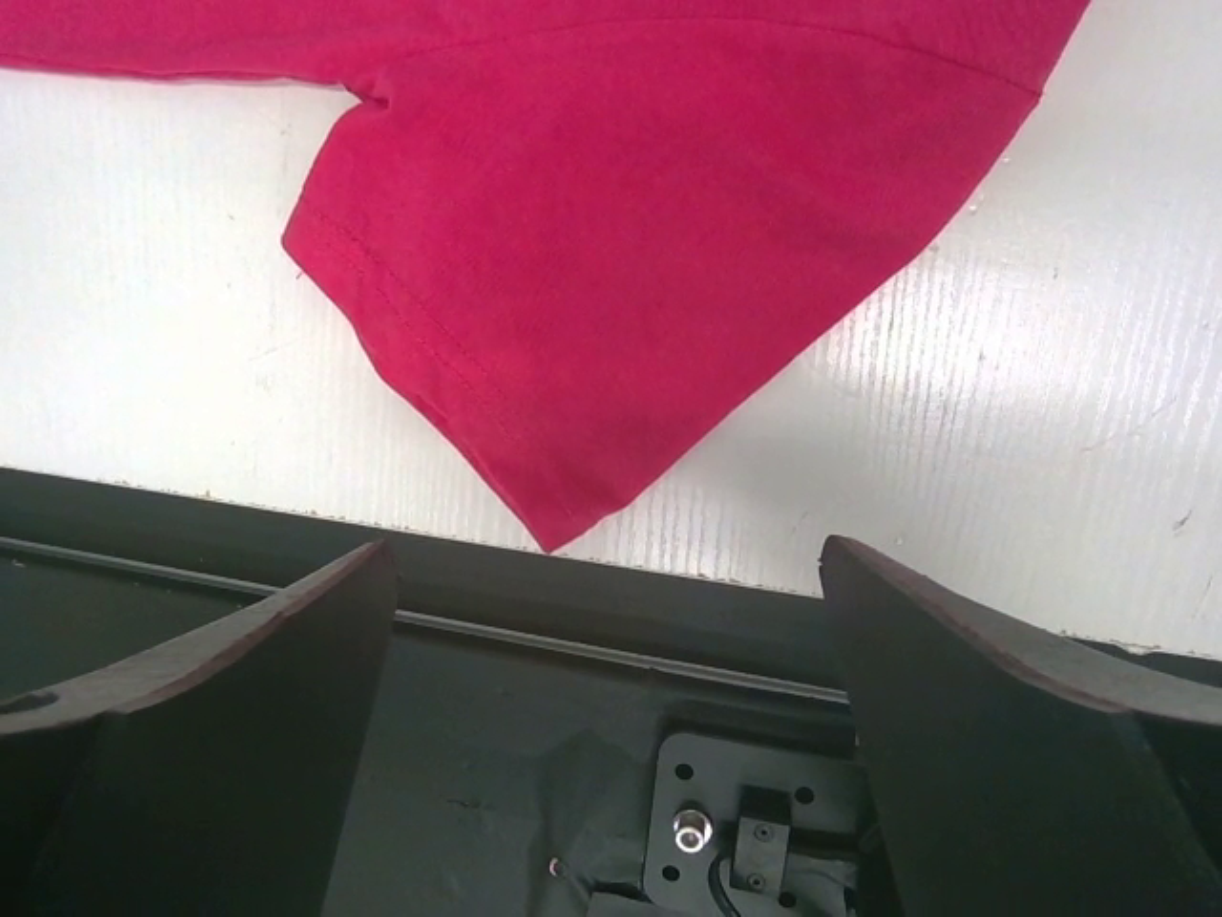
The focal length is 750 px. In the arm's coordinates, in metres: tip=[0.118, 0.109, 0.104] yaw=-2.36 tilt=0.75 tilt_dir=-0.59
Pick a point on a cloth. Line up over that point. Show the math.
Cloth: at (583, 214)
Where the gripper would land: (666, 475)
Error right in the image ≈ -0.026 m
Error up in the image ≈ 0.081 m
Image right, in the arm's axes = (cos(yaw), sin(yaw)) = (cos(-2.36), sin(-2.36)) = (-0.710, -0.704)
Image up, in the arm's axes = (-sin(yaw), cos(yaw)) = (0.704, -0.710)
Move = error right × image right + error up × image up = -0.026 × (-0.710, -0.704) + 0.081 × (0.704, -0.710) = (0.075, -0.039) m
Goal = tip + move = (0.118, 0.109) + (0.075, -0.039) = (0.193, 0.070) m
Distance to move = √(0.075² + (-0.039)²) = 0.085 m
Already lined up (within 0.02 m)? 0.085 ≥ 0.02, so no
